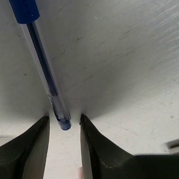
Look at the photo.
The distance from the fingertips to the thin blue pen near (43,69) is 5.2 centimetres.
